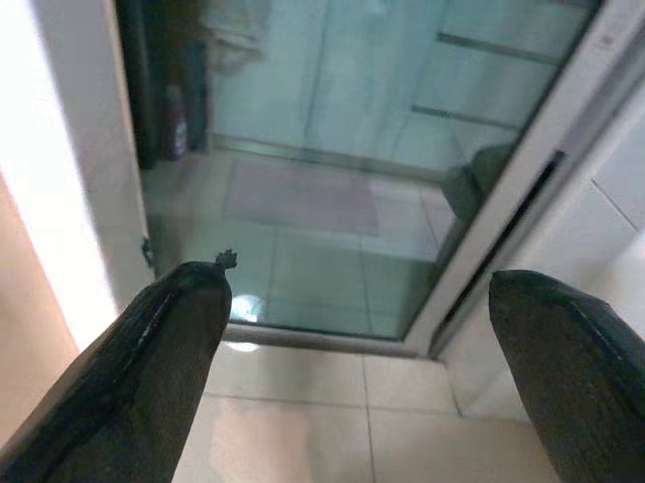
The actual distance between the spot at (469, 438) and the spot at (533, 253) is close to 16.2 in.
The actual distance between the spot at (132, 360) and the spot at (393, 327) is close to 39.8 in.
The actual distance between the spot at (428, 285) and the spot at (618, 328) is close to 34.2 in.
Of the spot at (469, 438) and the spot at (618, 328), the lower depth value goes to the spot at (618, 328).
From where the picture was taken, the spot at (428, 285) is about 36.0 in away.
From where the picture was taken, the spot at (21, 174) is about 17.5 in away.
